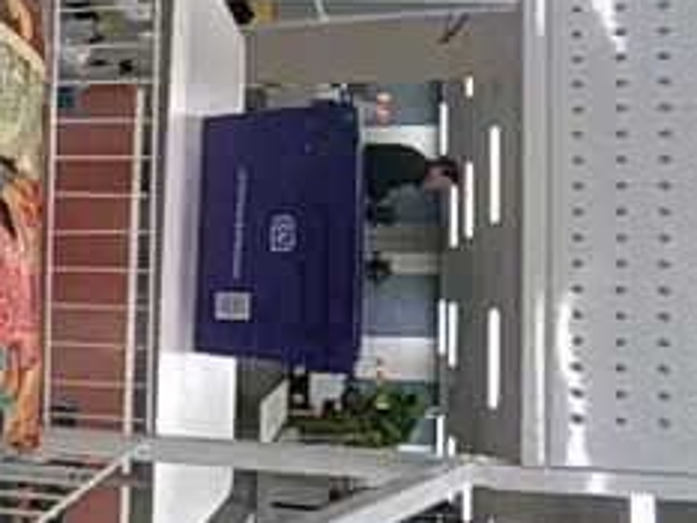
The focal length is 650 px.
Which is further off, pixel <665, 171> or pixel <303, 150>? pixel <303, 150>
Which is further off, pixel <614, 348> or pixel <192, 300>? pixel <192, 300>
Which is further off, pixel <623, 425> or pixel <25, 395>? pixel <623, 425>
